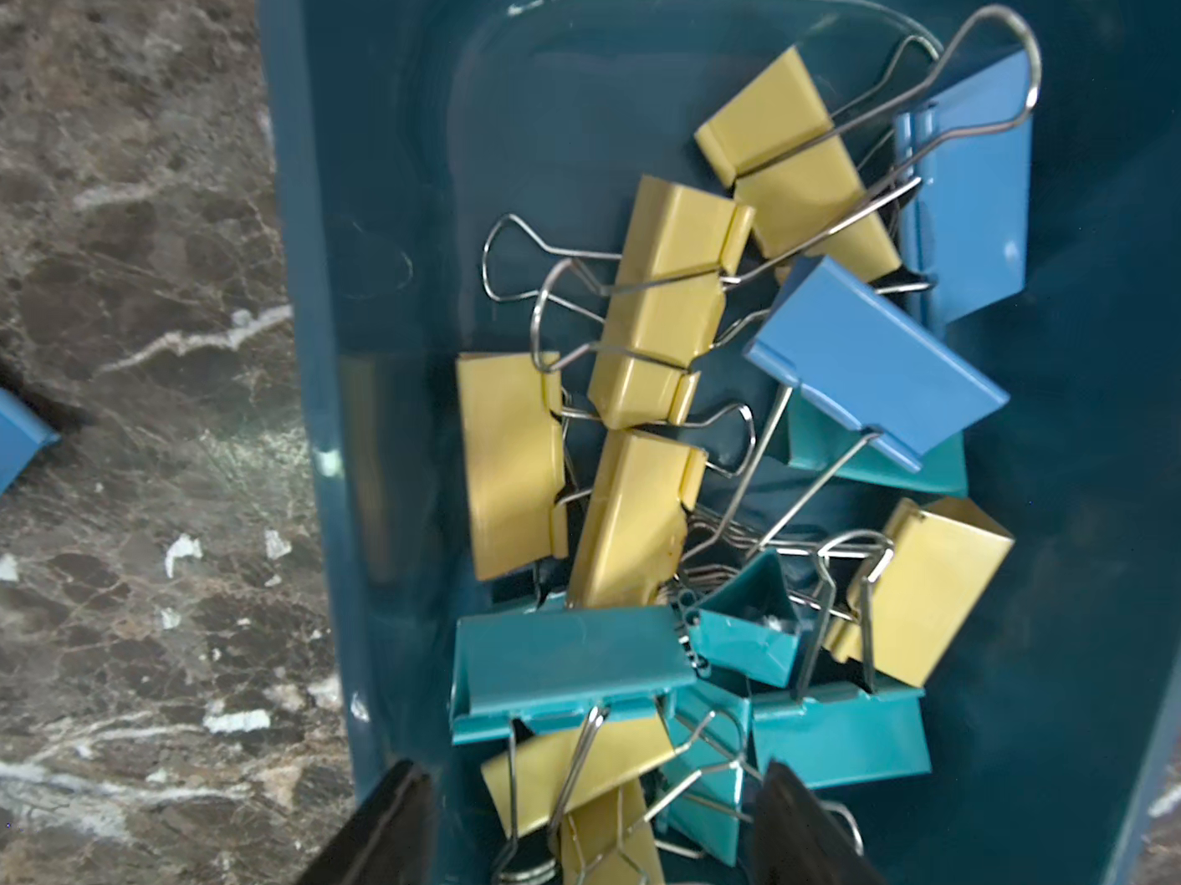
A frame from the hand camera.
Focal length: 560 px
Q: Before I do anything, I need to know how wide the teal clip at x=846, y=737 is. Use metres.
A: The teal clip at x=846, y=737: about 0.028m.
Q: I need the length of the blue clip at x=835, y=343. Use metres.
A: It measures roughly 0.051m.
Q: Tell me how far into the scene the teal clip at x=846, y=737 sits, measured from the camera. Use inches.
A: It's 6.4in away.
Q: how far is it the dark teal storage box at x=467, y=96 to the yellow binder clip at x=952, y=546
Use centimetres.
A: 15.5cm
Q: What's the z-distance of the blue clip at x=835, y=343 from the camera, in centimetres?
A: The camera is 12.7cm from the blue clip at x=835, y=343.
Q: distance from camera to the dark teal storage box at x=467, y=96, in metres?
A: The camera is 0.128m from the dark teal storage box at x=467, y=96.
